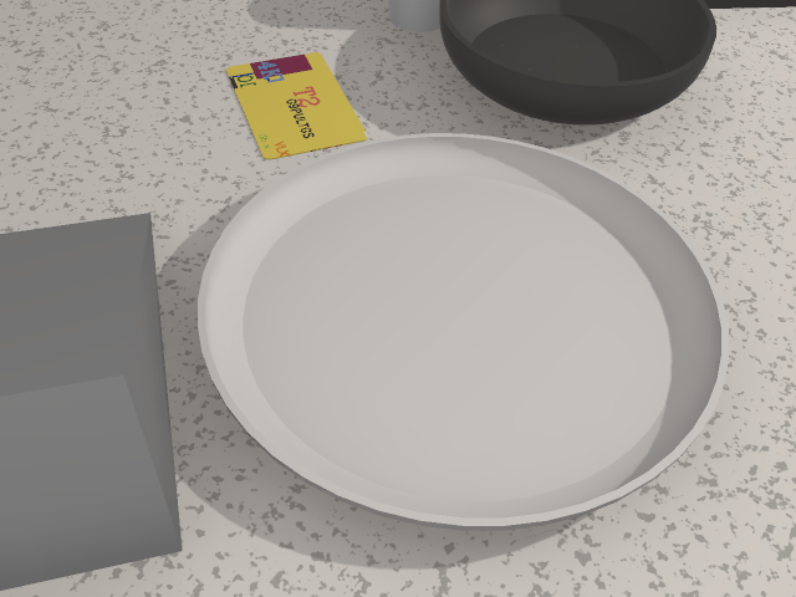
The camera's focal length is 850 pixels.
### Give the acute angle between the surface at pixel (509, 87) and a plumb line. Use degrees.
10 deg

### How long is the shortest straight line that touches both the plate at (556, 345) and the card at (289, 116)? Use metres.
0.026 metres

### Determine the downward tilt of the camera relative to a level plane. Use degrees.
47 deg

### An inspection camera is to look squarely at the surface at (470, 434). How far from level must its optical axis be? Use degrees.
90 deg

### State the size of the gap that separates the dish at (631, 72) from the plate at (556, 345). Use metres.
0.025 metres

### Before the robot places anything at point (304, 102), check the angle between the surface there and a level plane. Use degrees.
0 deg

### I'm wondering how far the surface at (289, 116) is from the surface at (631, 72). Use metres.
0.188 metres

